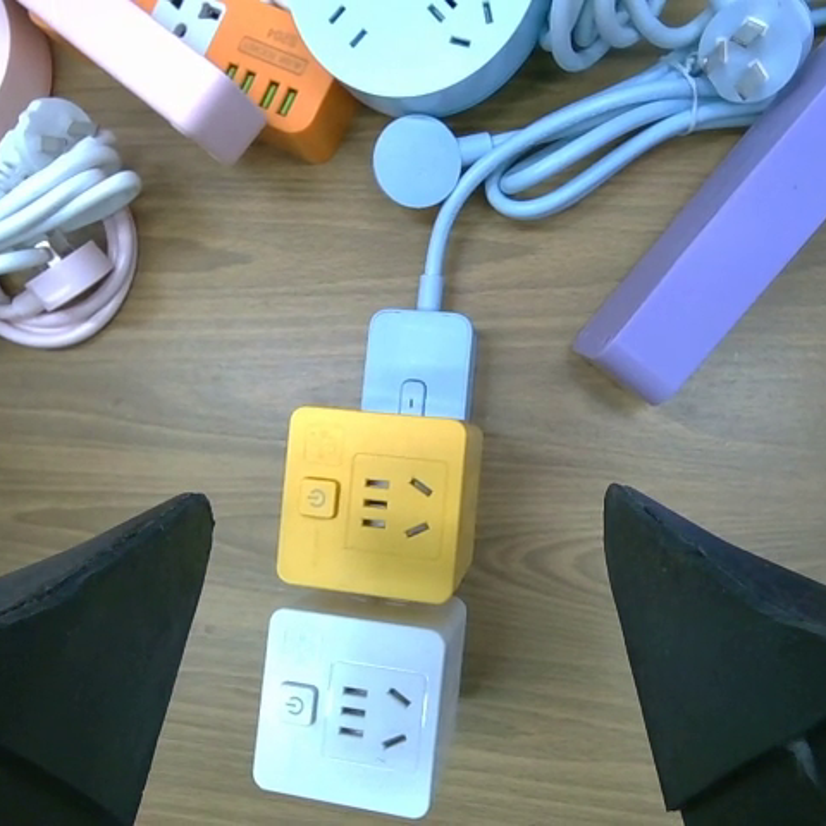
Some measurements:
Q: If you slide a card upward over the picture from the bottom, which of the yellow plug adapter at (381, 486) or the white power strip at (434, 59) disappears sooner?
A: The yellow plug adapter
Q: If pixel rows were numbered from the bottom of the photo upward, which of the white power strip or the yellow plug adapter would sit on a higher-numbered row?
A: The white power strip
